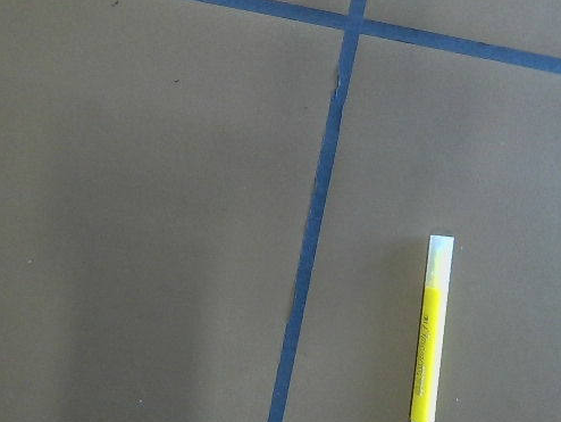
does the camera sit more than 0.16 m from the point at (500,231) Yes
